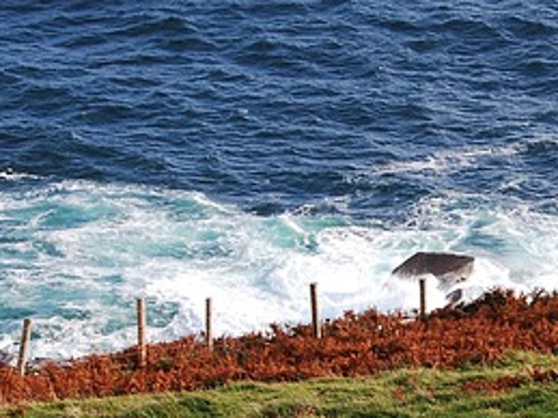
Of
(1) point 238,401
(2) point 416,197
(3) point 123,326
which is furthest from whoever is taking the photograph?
(2) point 416,197

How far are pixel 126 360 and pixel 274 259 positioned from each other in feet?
86.5

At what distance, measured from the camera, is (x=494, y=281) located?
69.5 metres

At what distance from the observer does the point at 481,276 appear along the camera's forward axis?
229 ft

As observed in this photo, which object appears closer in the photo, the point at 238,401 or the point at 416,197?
the point at 238,401

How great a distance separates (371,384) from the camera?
40.1 metres

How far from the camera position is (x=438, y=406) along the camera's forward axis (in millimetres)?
36652

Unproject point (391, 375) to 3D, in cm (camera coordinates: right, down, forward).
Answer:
(275, 411, 4094)

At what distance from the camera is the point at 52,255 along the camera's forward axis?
74.0 metres

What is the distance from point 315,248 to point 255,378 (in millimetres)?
31809

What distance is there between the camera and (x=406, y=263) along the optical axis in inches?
2781

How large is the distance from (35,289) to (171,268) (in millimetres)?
5939

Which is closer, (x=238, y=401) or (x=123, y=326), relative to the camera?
(x=238, y=401)

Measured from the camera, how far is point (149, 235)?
76.1m

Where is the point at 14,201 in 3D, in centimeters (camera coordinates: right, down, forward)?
(-1254, -34, 8032)

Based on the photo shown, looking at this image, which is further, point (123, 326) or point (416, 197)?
point (416, 197)

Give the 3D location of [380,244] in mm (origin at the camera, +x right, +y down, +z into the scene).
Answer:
(4512, 1583, 74356)

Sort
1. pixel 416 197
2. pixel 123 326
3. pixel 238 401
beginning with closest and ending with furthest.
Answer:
pixel 238 401 → pixel 123 326 → pixel 416 197

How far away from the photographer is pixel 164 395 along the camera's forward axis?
41107mm

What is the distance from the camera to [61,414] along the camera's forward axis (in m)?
39.9

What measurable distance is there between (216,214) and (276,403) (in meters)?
40.1

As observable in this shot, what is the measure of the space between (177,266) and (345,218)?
911 cm

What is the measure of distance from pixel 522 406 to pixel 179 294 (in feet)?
115
